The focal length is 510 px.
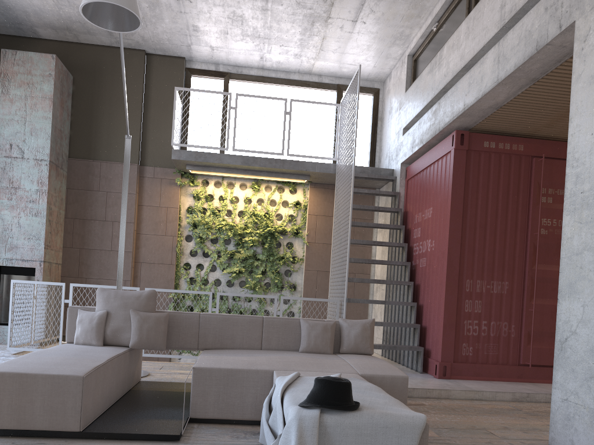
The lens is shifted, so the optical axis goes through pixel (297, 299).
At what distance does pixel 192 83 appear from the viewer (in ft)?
30.0

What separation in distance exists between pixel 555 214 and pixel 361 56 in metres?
4.29

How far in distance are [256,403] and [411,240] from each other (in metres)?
4.72

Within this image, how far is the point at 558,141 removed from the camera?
646 centimetres

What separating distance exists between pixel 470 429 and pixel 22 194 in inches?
285

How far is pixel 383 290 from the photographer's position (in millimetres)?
8749

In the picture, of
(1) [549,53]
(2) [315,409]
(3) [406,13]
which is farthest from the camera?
(3) [406,13]

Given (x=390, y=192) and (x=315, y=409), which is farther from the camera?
(x=390, y=192)

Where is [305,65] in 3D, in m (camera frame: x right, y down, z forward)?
(0.16, -4.15, 9.04)

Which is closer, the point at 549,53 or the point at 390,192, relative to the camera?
the point at 549,53

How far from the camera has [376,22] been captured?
295 inches

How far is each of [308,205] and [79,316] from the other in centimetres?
532

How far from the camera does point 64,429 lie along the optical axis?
327 cm

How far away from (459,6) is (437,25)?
0.68 metres

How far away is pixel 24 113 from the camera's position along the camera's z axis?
308 inches

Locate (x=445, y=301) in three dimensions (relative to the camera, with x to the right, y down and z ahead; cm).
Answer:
(184, 3, 632)

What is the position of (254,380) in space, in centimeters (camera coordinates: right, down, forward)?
(-32, 63, 388)

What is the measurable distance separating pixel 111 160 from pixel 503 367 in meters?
7.04

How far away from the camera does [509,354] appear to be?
6450mm

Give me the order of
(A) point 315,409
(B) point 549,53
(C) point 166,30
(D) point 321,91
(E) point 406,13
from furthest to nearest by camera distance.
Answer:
(D) point 321,91, (C) point 166,30, (E) point 406,13, (B) point 549,53, (A) point 315,409

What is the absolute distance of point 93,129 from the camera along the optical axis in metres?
8.72

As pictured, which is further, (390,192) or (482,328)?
(390,192)

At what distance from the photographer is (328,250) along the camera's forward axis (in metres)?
9.25
